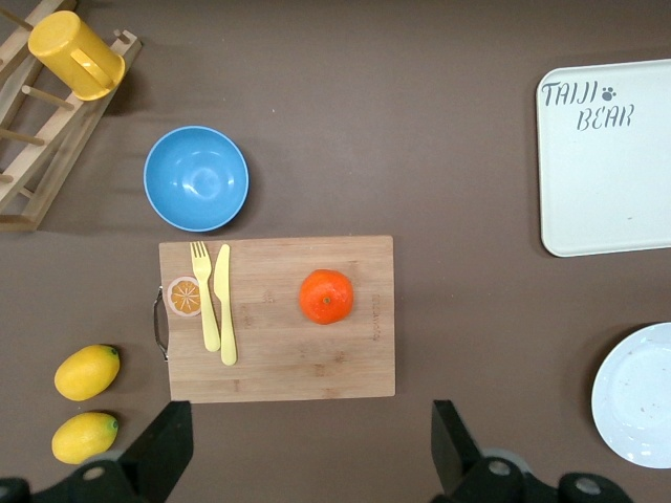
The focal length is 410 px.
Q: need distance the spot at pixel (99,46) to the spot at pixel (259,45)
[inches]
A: Roughly 7.8in
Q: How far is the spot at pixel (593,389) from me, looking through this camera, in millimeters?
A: Roughly 597mm
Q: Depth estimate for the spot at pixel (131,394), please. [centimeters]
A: Roughly 60.1cm
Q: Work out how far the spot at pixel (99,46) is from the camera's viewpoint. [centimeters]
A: Roughly 46.7cm
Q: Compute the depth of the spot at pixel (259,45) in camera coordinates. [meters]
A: Roughly 0.557m
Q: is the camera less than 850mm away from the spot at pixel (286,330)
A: Yes
